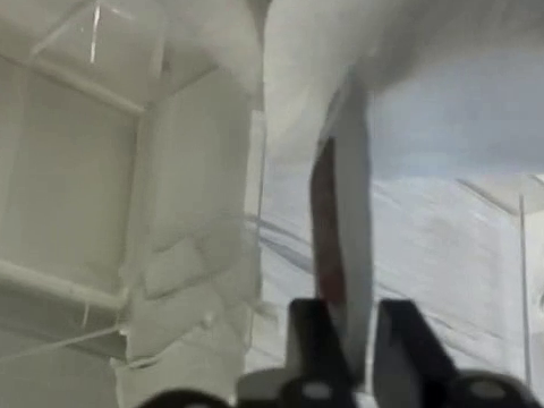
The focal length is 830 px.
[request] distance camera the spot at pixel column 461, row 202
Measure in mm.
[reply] about 481 millimeters
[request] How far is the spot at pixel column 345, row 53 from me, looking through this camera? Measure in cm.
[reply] about 17.1 centimeters
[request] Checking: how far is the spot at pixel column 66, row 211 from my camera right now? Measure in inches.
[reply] about 15.6 inches
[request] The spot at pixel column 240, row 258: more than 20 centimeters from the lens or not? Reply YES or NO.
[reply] YES
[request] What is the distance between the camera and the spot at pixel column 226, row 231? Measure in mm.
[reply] about 343 millimeters
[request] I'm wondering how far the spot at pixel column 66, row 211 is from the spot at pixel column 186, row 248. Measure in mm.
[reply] about 76 millimeters
